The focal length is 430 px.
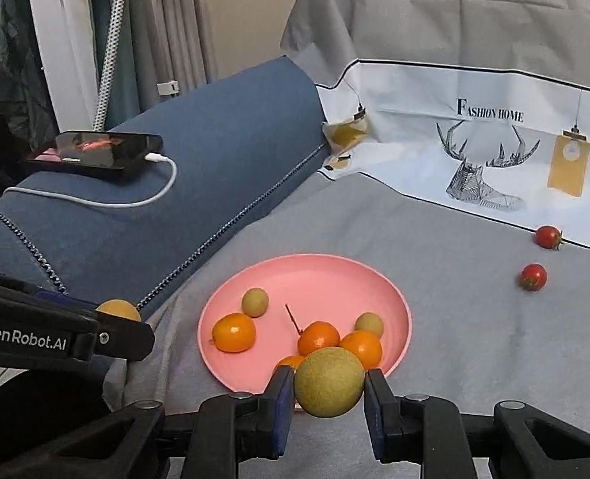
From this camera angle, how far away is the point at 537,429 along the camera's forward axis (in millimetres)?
74

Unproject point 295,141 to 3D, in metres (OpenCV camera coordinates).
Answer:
(0.000, -0.148, 0.644)

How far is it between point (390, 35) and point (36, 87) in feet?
5.569

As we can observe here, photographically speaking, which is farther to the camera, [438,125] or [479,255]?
[438,125]

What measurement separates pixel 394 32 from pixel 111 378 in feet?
2.188

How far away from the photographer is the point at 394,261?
498 millimetres

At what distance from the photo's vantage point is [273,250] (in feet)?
1.646

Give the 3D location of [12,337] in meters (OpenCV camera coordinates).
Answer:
(-0.084, 0.026, 0.105)

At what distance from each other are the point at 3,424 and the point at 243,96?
0.510 metres

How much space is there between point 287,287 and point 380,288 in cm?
9.9

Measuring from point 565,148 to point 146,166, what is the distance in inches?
24.17

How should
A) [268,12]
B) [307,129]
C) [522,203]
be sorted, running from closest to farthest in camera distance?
[522,203]
[307,129]
[268,12]

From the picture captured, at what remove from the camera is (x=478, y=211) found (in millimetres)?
570

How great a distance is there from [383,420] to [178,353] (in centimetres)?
31.9

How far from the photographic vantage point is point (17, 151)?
1.711 meters

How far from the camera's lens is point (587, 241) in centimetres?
48.8

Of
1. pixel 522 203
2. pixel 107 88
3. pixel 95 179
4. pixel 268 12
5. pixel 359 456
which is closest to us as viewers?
pixel 359 456

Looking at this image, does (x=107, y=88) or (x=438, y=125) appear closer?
(x=438, y=125)

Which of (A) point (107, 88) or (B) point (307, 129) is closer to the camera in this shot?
(B) point (307, 129)

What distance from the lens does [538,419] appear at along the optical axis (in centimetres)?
7.5

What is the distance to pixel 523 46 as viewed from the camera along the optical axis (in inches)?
22.65

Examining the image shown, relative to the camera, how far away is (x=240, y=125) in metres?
0.550

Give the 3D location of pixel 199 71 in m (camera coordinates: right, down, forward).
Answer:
(-0.264, -0.458, 1.088)
